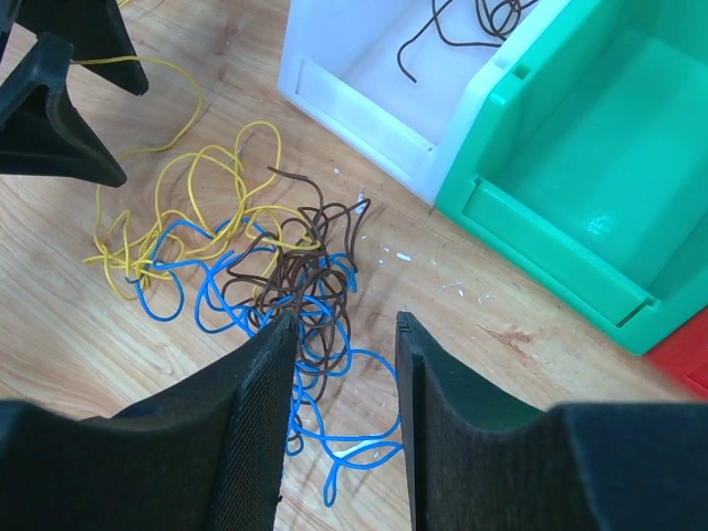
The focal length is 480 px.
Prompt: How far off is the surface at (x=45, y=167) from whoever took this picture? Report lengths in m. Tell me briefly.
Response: 0.261 metres.

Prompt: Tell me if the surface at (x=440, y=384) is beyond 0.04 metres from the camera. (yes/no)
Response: yes

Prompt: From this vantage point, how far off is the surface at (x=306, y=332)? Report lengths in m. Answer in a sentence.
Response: Its depth is about 0.271 metres.

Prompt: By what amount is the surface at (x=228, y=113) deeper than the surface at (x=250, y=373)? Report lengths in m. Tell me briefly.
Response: Something like 0.228 metres.

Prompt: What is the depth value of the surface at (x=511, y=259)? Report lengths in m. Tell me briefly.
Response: About 0.231 metres.

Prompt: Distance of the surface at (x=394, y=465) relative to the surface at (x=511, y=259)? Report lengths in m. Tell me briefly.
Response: approx 0.122 metres

